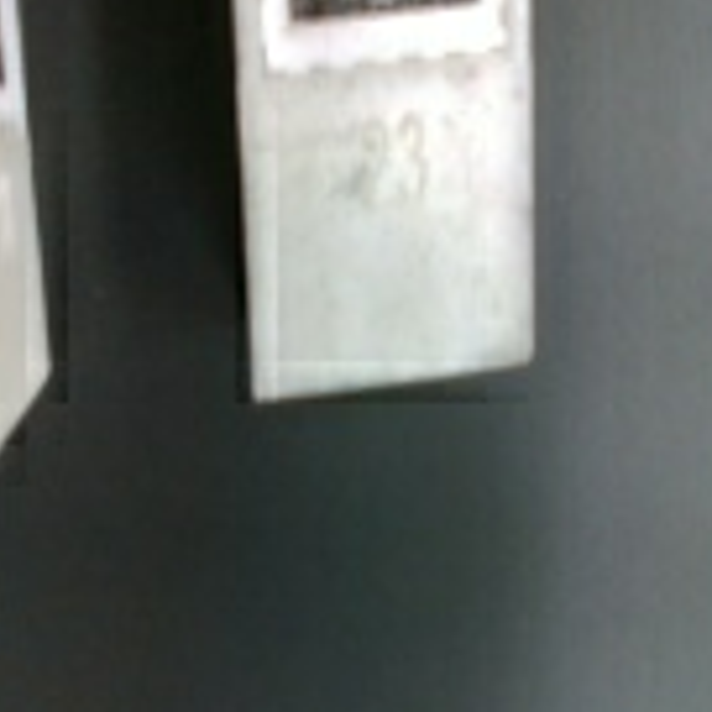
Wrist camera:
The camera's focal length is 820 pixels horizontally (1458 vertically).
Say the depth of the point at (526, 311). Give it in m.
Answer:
around 0.089 m
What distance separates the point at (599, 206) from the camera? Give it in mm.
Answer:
around 123 mm
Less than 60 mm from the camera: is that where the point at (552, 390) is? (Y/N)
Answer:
N
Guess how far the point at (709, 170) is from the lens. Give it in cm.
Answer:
around 12.4 cm
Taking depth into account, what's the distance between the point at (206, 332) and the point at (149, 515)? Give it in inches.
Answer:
around 0.7 in
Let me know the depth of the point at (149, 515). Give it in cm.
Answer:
around 11.8 cm
